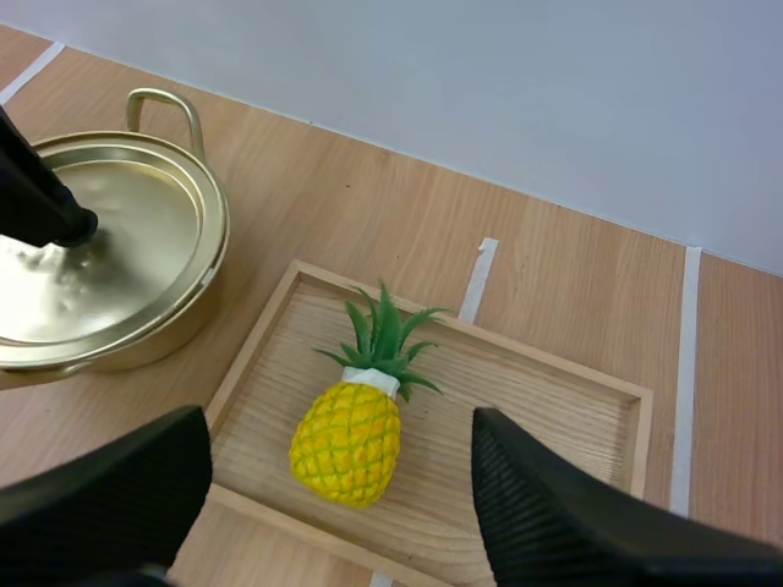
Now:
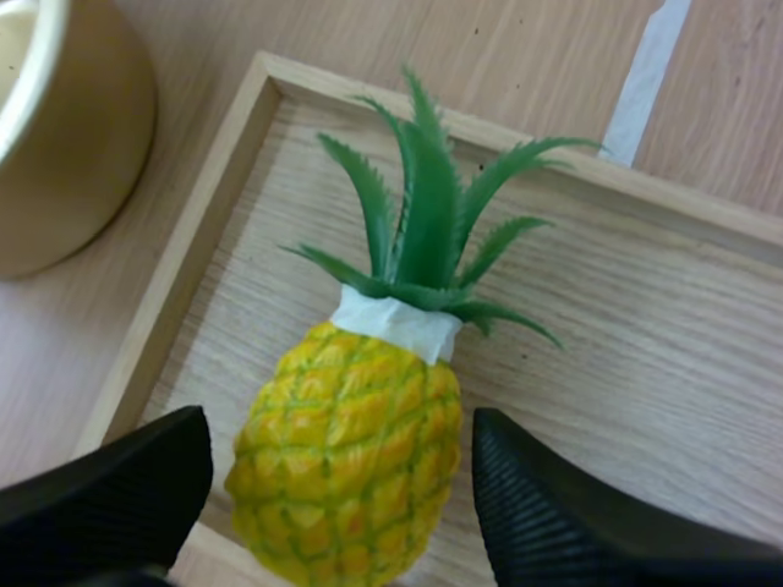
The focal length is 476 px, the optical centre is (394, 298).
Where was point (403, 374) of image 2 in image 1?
[378, 398]
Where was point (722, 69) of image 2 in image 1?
[508, 283]
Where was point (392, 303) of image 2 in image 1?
[372, 371]
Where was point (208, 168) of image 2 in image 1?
[264, 313]
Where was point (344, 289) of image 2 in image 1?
[346, 368]
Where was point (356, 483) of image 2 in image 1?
[362, 439]
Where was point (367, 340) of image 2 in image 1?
[362, 385]
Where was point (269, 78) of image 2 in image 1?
[299, 272]
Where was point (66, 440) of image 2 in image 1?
hidden
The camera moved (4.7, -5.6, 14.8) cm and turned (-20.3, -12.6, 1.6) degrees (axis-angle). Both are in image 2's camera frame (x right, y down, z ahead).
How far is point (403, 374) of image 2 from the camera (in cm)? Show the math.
Same point in image 1: (378, 398)
Lens distortion: small
With the camera's turn undone = (378, 398) rotated by (20.3, 12.6, -1.6) degrees = (485, 226)
Parallax in y = 226 - 374 = -148 px
Pixels from centre = 226 - 298 = -72 px
Depth = (focal length × move down - pixels from centre × move ahead) / parallax = (476 × (-5.6) - (-72) × 14.8) / (-148) = (-2665.6 - (-1065.6)) / (-148) = -1600 / (-148) = 10.8 cm
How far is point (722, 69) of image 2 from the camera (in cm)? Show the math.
Same point in image 1: (508, 283)
Lens distortion: small
With the camera's turn undone = (508, 283) rotated by (20.3, 12.6, -1.6) degrees = (640, 89)
Parallax in x = 640 - 722 = -82 px
Pixels from centre = 640 - 394 = 246 px
Depth = (focal length × move right - pixels from centre × move ahead) / parallax = (476 × 4.7 - 246 × 14.8) / (-82) = (2237.2 - 3640.8) / (-82) = -1403.6 / (-82) = 17.1 cm
